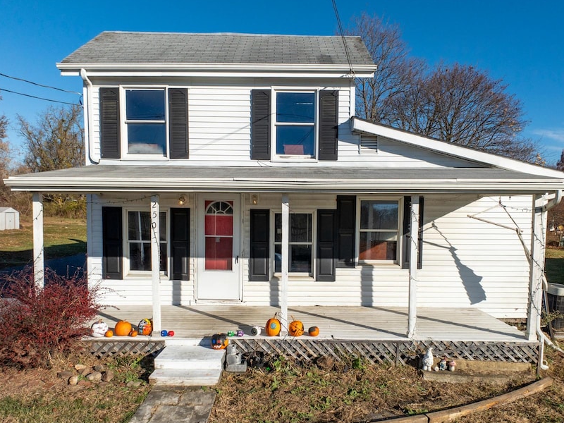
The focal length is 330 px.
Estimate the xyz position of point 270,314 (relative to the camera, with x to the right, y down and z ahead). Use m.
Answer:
(-0.20, 1.92, 6.15)

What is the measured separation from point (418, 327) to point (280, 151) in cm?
413

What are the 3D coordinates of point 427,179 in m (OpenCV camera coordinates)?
(2.17, -0.48, 4.87)

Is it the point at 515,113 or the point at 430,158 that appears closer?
the point at 430,158

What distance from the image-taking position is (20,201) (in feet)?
90.9

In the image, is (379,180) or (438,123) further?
(438,123)

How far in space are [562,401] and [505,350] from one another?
89cm

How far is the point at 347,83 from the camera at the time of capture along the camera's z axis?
6.66m

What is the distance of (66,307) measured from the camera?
4.73 m

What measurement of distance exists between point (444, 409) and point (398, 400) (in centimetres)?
53

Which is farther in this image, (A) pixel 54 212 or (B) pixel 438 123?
(A) pixel 54 212

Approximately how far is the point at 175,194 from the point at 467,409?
5.85m

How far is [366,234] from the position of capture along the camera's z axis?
264 inches

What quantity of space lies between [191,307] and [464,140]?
17.5m

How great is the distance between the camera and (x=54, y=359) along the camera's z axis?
4.70 m

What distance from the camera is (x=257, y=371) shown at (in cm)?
472

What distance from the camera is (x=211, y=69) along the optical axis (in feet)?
21.4

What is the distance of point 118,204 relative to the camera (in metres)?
6.68

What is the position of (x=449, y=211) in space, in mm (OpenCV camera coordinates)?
(3387, -6, 6564)

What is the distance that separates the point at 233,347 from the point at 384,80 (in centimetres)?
1926

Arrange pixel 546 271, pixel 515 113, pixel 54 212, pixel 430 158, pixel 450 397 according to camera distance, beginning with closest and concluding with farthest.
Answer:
pixel 450 397 < pixel 430 158 < pixel 546 271 < pixel 515 113 < pixel 54 212

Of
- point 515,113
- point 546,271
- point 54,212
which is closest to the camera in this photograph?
point 546,271

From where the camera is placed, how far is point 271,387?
4349 millimetres
